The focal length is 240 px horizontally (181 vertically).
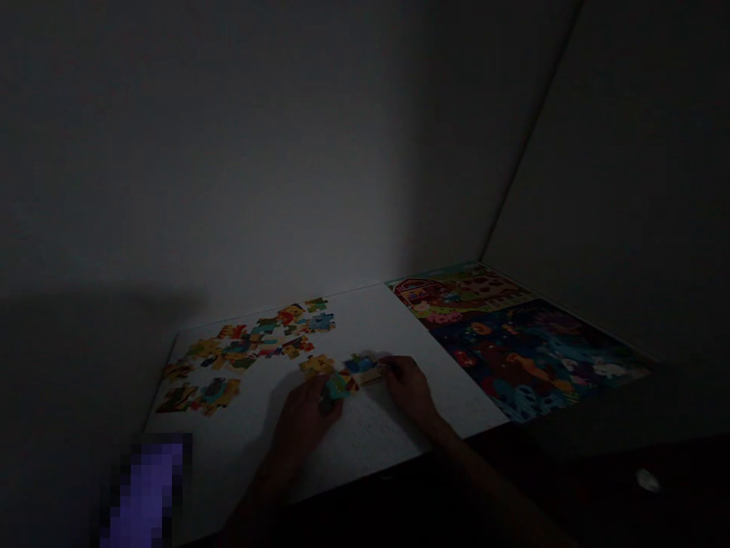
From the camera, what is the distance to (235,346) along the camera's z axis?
0.528 meters

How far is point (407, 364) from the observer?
42.0 centimetres

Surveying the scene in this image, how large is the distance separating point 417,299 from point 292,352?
35.3 cm

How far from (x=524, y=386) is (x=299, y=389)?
38.7cm

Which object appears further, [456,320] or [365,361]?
[456,320]

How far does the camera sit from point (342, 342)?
0.527 meters

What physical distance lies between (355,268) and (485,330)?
0.368 meters

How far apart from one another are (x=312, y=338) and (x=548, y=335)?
50.7 cm

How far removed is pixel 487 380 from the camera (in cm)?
44.2

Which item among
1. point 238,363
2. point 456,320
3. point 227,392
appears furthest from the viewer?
point 456,320

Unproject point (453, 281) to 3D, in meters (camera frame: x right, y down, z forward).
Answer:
(0.254, 0.029, 0.711)

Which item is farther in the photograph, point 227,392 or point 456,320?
point 456,320

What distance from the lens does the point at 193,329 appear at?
23.22 inches

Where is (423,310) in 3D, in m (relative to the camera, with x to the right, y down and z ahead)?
(0.143, 0.121, 0.603)

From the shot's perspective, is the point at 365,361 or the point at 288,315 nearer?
the point at 365,361

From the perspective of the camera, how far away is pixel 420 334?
53.8 centimetres

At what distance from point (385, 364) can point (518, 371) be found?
0.241 meters

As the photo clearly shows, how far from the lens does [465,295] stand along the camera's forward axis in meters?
0.647

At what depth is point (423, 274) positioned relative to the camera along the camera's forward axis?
75.0cm

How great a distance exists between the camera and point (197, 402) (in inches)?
16.52

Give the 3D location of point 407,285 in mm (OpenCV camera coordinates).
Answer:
(121, 45, 698)

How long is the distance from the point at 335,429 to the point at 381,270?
0.485 metres

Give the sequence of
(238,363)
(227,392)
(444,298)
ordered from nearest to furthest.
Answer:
(227,392) → (238,363) → (444,298)
